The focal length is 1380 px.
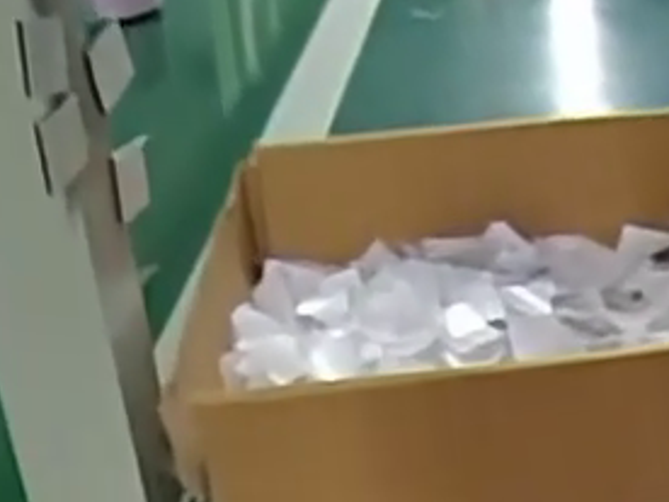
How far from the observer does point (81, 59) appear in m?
0.412

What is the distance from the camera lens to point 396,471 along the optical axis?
1.419ft

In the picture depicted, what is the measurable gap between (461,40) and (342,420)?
2.083ft

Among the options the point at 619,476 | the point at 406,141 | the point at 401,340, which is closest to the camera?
the point at 619,476

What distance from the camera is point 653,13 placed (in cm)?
101.2

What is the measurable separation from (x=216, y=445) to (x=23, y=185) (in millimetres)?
102

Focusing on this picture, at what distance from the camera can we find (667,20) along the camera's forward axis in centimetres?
101.5

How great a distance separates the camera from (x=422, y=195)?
1.998 ft

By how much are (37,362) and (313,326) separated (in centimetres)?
13.8

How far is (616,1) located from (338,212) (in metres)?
0.481

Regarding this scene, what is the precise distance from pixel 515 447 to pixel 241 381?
0.399ft

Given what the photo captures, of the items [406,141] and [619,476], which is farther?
[406,141]

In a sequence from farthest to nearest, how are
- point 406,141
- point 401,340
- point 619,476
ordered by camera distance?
point 406,141, point 401,340, point 619,476

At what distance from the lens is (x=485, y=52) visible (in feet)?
3.310

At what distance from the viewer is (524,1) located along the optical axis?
1016 mm

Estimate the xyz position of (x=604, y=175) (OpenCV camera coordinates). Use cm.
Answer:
(12.0, -3.3, 60.8)

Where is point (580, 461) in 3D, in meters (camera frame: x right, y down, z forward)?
(0.078, 0.066, 0.430)

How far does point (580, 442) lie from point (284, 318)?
0.168m

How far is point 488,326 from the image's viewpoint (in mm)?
520

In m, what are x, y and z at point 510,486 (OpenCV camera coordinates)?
(0.056, 0.075, 0.434)

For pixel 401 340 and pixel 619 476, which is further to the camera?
pixel 401 340

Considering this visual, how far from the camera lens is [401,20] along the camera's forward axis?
3.247ft
